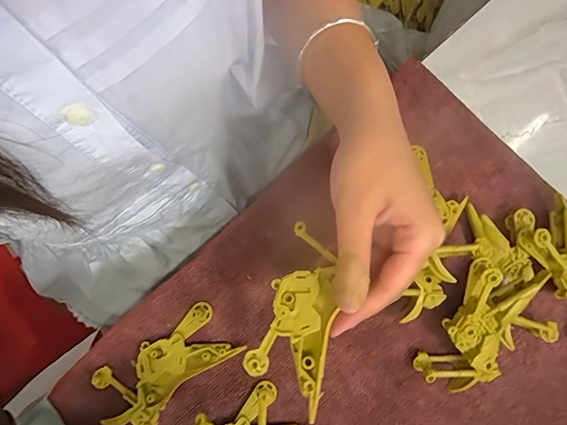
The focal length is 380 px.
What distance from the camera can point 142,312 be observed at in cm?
29.5

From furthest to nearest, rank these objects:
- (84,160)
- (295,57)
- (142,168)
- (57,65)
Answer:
(295,57) → (142,168) → (84,160) → (57,65)

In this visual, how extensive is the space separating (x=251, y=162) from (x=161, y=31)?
224 mm

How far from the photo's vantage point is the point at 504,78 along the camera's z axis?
1.043ft

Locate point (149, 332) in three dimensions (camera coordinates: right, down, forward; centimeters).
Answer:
(-10.1, 9.2, 29.1)

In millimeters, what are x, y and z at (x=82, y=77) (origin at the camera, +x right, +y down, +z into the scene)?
(-93, -63, 180)

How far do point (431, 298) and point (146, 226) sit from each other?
249 mm

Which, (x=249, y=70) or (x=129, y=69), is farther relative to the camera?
(x=249, y=70)

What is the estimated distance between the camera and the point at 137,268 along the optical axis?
394 millimetres

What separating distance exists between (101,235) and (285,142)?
0.730 feet

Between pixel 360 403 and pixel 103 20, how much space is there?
0.284 meters

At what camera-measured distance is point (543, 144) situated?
0.307 metres

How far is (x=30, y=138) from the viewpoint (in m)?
0.186

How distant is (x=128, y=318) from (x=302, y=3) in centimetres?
26.7

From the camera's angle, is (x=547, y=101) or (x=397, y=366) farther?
(x=547, y=101)

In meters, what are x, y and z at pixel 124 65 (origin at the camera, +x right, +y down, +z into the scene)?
(-0.077, -0.072, 0.188)

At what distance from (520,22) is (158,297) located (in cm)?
39.1

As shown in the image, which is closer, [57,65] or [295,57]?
[57,65]

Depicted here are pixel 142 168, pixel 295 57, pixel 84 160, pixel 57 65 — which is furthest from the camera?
pixel 295 57

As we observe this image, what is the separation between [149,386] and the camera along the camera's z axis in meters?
0.281

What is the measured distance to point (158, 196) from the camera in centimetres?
31.3

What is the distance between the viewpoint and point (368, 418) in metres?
0.272

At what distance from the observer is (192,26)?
19.3cm
